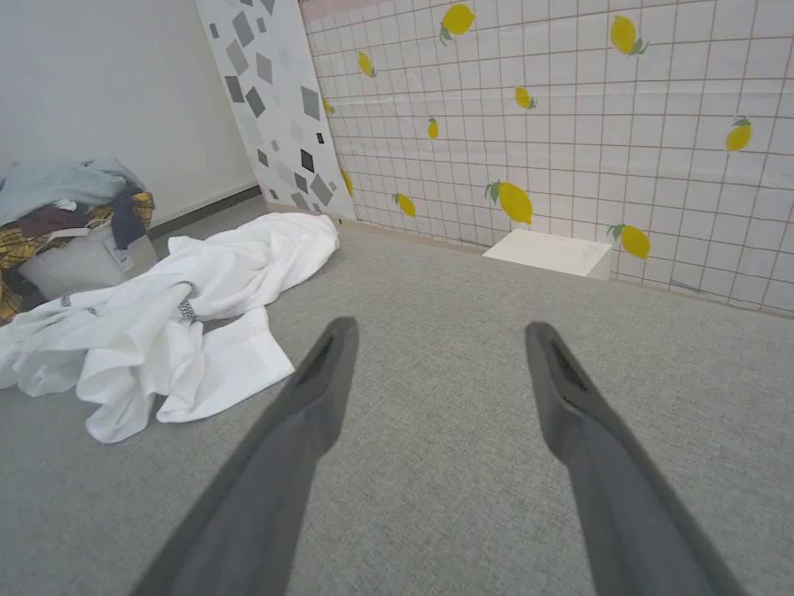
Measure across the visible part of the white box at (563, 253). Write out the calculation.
True span ~ 23.0 cm
Edge pixels: (498, 242), (609, 262)
Apparent span = sqrt((609 - 498)**2 + (262 - 242)**2) = 113 px
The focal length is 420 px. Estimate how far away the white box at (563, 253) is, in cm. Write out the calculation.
Depth = focal length * true span / apparent span = 420 * 23.0 / 113 = 85.5 cm
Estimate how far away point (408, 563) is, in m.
0.17
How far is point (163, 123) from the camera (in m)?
1.69
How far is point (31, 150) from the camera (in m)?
1.41
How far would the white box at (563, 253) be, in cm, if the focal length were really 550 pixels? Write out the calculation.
Depth = focal length * true span / apparent span = 550 * 23.0 / 113 = 111.9 cm
